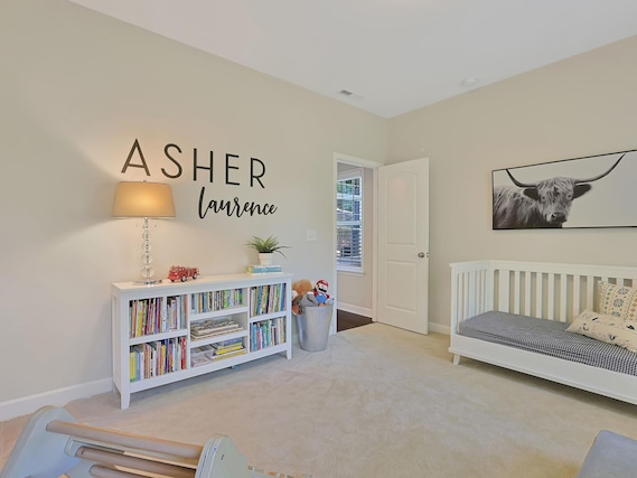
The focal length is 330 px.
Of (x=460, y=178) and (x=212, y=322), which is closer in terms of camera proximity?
(x=212, y=322)

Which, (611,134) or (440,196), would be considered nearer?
(611,134)

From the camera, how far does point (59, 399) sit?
227cm

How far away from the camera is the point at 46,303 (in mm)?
2244

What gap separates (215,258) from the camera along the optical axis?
293cm

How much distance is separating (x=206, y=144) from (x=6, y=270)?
157cm

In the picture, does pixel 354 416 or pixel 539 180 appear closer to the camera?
pixel 354 416

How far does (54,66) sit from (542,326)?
13.1 ft

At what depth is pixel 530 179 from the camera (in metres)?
3.02

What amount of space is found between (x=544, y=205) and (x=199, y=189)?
120 inches

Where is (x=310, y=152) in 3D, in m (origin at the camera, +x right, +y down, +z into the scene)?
(-0.08, -0.93, 3.57)

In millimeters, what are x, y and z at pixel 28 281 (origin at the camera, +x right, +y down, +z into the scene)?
(-1833, 269, 2190)

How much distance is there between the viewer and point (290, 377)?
103 inches

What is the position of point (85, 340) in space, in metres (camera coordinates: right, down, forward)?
(-1.61, 0.71, 2.38)

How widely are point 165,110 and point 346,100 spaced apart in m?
1.97

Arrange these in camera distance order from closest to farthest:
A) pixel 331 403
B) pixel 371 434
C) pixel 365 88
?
pixel 371 434, pixel 331 403, pixel 365 88

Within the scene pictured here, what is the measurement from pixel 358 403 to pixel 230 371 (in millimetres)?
1145

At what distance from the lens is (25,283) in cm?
218

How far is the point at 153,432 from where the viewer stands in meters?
1.92

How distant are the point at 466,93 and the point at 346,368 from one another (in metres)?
3.05

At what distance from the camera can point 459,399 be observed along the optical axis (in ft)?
7.29

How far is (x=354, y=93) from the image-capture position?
11.7 feet

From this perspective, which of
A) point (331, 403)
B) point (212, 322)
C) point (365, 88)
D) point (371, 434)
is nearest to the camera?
point (371, 434)
